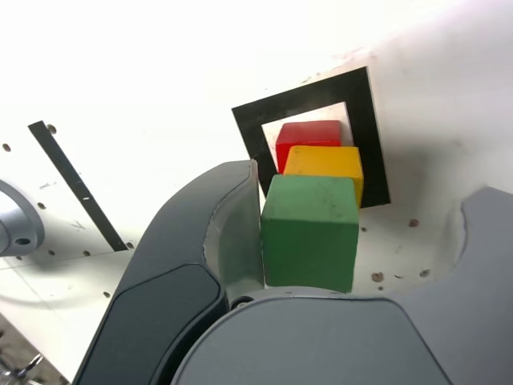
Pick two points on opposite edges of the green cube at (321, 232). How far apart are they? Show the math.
Actual span: about 3.6 cm
Opposite edges: (261, 227), (358, 236)
Span in the image = sqrt((358 - 261)^2 + (236 - 227)^2) = 97 px
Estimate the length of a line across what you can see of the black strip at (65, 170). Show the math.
Actual span: about 14.9 cm
Opposite edges: (34, 123), (119, 250)
Span in the image = sqrt((119 - 34)^2 + (250 - 123)^2) = 153 px
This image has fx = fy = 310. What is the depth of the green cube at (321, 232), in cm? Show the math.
Distance from the camera = focal length * actual span / span in the image = 310 * 3.6 / 97 = 11.5 cm
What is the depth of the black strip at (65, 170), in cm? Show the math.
Distance from the camera = focal length * actual span / span in the image = 310 * 14.9 / 153 = 30.2 cm
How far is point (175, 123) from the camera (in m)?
0.250
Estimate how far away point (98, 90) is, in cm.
24.9
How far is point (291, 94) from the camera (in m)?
0.219
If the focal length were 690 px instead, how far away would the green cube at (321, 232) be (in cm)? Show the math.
Distance from the camera = focal length * actual span / span in the image = 690 * 3.6 / 97 = 25.6 cm
